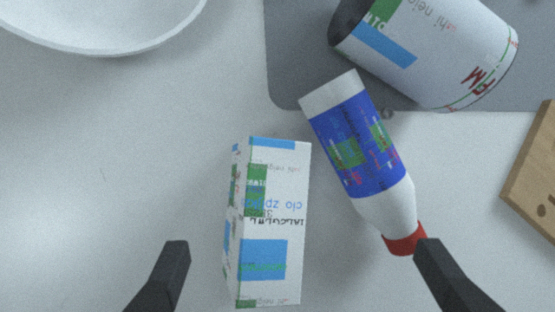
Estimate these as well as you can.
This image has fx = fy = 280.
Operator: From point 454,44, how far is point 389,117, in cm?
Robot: 7.3cm
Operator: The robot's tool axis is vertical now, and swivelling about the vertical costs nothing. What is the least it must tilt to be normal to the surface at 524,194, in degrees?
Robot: 0°
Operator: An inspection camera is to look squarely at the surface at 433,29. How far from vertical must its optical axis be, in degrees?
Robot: 32°
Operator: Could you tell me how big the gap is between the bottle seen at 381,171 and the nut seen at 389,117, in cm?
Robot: 2.7cm
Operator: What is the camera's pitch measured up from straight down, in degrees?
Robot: 17°
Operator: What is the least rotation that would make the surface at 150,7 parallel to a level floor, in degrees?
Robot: 1°
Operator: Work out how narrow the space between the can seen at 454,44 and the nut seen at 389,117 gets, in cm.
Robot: 1.4cm
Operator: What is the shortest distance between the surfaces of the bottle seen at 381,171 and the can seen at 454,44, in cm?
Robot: 0.8cm
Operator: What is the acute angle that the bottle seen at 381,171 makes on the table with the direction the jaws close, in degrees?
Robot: 60°
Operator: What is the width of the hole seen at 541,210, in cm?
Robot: 1.3cm
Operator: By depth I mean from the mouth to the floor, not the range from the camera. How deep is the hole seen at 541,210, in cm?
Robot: 0.6cm
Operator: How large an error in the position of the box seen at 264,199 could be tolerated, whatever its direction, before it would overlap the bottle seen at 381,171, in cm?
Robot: 2.5cm
